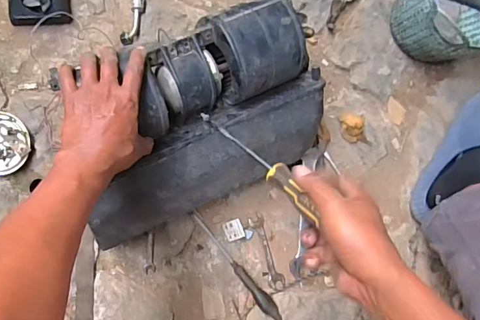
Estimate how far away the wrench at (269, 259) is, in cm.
80.9
